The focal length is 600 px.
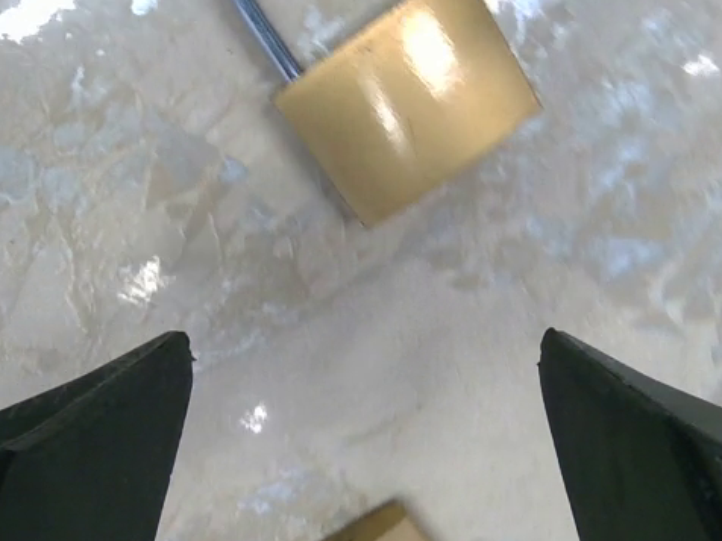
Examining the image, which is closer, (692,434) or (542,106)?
(692,434)

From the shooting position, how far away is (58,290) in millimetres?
193

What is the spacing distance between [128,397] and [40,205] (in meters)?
0.102

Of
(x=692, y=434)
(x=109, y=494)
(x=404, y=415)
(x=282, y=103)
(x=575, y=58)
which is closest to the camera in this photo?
(x=692, y=434)

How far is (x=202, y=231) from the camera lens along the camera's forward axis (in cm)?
19.4

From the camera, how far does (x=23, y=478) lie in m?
0.078

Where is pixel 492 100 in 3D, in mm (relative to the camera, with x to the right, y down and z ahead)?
(39, -50, 176)

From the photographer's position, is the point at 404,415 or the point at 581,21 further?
the point at 404,415

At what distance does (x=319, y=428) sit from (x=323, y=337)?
0.126ft

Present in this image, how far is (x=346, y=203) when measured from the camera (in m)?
0.183

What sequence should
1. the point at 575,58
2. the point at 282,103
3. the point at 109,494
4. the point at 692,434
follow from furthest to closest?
the point at 575,58 → the point at 282,103 → the point at 109,494 → the point at 692,434

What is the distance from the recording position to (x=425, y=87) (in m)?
0.171

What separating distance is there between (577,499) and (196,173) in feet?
0.459

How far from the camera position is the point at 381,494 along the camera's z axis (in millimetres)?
243

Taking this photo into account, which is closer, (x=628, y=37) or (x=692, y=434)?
(x=692, y=434)

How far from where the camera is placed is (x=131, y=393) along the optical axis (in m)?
0.112

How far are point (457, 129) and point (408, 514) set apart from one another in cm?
15.3

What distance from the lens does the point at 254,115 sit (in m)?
0.184

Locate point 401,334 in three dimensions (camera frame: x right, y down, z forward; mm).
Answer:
(15, 23, 218)

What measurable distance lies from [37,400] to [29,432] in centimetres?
1.6

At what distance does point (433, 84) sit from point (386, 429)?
13.1 cm

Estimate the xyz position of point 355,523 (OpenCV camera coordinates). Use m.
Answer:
(-0.002, 0.104, 0.245)

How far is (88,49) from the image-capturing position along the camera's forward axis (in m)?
0.171
